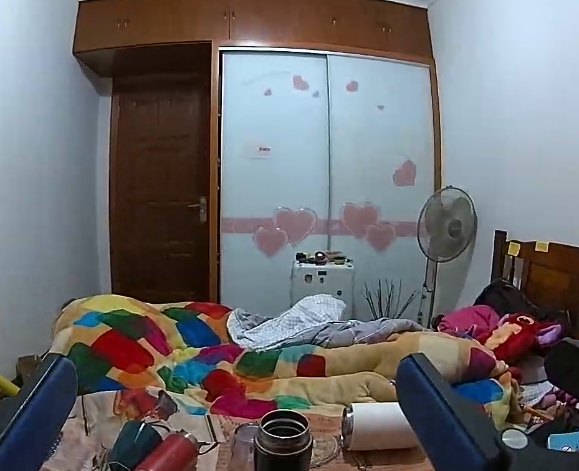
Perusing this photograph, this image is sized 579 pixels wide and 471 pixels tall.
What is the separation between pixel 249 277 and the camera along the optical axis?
2479 mm

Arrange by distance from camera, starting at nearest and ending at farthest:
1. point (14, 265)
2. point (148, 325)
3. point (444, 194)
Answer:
point (148, 325) < point (14, 265) < point (444, 194)

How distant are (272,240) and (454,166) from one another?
4.333 feet

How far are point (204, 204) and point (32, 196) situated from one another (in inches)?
55.80

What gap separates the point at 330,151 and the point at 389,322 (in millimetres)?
1531

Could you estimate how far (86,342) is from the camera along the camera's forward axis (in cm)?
92.3

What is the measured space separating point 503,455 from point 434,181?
2.707 metres

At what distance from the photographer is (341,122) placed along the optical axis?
8.062 feet

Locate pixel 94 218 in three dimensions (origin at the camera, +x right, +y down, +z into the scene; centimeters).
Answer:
(-157.1, -14.7, 282.3)

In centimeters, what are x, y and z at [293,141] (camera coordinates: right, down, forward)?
(3.2, -60.5, 244.3)

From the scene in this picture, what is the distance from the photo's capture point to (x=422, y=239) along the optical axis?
205.2cm

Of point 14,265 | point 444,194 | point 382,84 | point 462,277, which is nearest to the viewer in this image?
point 14,265

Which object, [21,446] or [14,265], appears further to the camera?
[14,265]

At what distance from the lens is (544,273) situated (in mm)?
1415

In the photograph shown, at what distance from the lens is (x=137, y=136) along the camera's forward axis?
114.23 inches

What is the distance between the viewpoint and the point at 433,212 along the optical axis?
79.40 inches

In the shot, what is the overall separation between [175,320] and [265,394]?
50.3 centimetres

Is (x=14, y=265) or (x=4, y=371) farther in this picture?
(x=14, y=265)

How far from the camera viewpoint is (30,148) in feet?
5.725

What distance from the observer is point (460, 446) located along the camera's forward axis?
8.1 cm

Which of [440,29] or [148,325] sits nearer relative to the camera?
[148,325]

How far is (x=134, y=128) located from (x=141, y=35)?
879 millimetres

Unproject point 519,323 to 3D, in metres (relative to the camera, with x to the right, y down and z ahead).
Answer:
(0.837, 0.300, 1.173)
